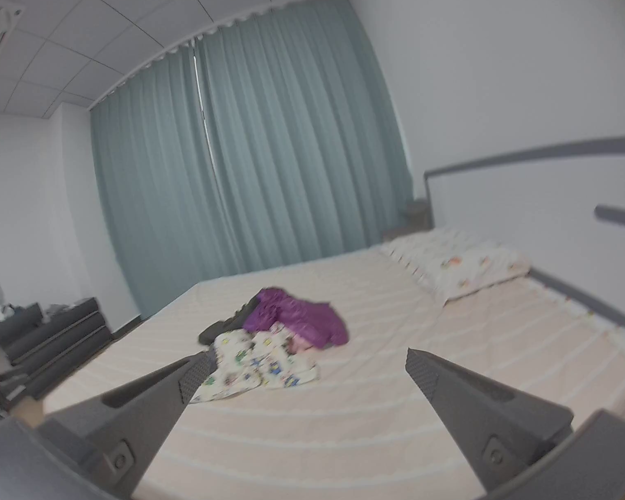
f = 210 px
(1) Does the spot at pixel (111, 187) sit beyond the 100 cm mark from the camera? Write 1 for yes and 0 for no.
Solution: 1
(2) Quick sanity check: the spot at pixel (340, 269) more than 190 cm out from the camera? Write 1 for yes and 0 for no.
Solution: 0
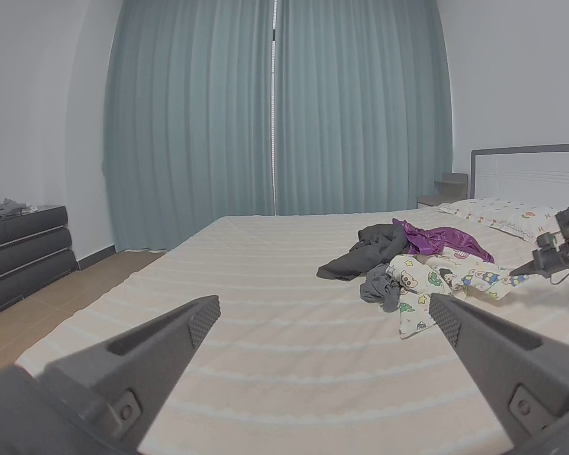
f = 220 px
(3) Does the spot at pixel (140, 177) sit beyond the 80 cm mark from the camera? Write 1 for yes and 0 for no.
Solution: 1
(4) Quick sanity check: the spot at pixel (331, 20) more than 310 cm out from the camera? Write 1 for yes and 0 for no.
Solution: 0
